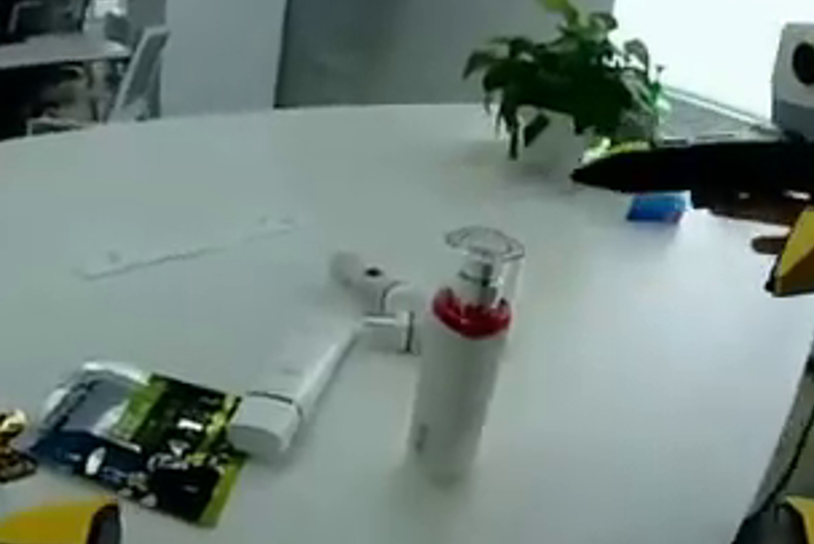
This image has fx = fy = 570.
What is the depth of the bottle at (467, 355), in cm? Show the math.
Real span ≈ 4.8 cm
Opposite edges: (419, 343), (499, 363)
Span in the image = √((499 - 419)² + (363 - 343)²) = 82 px
Distance = focal length × real span / span in the image = 570 × 4.8 / 82 = 33.4 cm
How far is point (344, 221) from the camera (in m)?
0.72
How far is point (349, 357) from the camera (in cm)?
46.8
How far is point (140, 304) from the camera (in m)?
0.47
